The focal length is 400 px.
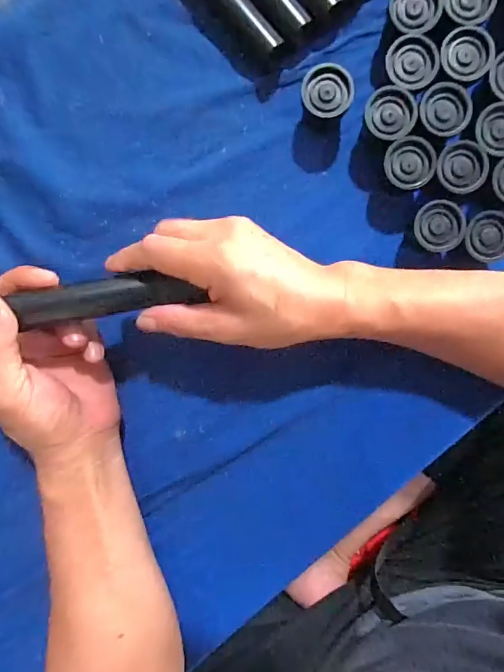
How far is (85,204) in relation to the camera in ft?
1.04

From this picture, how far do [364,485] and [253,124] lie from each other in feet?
1.02

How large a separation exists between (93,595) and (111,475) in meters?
0.08

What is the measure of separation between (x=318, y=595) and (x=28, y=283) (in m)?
0.46

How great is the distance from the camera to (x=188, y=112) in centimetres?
30.4

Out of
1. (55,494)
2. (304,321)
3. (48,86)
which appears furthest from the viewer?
(48,86)

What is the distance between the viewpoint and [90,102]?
308mm

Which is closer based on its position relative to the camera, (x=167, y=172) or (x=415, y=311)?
(x=415, y=311)

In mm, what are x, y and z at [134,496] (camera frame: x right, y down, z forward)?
(-92, 127, 325)

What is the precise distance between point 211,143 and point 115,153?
0.07m

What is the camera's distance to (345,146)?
29.9 cm

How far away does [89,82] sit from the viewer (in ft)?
1.00

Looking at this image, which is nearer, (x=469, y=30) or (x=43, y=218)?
(x=469, y=30)

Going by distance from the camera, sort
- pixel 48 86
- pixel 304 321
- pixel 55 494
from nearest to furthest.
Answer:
pixel 304 321 → pixel 55 494 → pixel 48 86

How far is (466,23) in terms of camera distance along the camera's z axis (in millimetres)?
252

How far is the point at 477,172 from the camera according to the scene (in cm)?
26.4

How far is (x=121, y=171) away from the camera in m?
0.31

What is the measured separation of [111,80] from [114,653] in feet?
1.36

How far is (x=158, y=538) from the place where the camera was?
33.5 centimetres

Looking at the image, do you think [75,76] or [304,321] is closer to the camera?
[304,321]

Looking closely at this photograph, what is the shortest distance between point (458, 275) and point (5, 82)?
14.36 inches

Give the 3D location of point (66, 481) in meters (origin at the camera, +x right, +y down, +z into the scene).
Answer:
(-0.123, 0.096, 0.276)

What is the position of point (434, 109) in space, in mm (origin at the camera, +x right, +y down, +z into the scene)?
(125, -156, 262)
